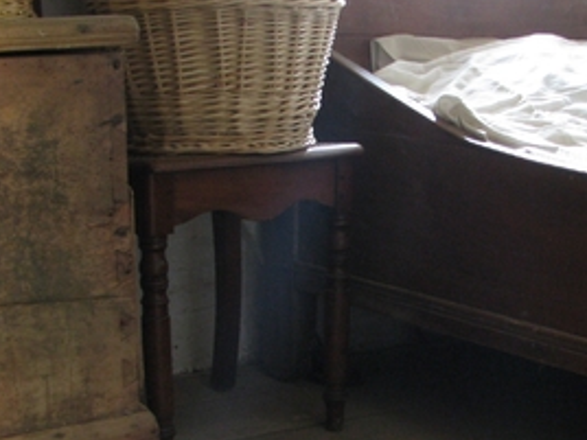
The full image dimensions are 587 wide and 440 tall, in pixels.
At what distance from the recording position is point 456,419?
2.09 meters

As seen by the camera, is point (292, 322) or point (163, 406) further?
point (292, 322)

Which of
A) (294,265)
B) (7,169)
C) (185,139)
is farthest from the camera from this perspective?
(294,265)

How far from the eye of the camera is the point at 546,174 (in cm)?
170

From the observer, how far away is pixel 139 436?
1.61m

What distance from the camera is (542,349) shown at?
1746 mm

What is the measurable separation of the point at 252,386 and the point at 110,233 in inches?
31.0

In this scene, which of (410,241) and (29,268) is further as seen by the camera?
(410,241)

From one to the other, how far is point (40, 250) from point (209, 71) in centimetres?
39

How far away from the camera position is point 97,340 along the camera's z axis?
1579 millimetres

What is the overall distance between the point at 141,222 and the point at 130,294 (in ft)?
0.62

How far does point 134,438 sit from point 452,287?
59cm

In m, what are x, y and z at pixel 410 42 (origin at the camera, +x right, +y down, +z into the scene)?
(0.22, -0.34, 2.31)

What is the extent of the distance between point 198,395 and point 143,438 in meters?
0.61

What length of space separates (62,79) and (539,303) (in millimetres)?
744

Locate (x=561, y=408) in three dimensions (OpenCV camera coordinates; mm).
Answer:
(488, 342, 2158)

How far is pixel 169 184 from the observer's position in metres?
1.75

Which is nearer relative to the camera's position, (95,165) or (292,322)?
(95,165)

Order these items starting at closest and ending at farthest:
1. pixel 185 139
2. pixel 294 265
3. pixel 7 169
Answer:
pixel 7 169 < pixel 185 139 < pixel 294 265

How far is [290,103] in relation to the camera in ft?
5.99

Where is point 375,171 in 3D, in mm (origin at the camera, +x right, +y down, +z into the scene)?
(139, -81, 2043)

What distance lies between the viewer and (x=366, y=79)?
6.64 feet

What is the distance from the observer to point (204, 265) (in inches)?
92.4
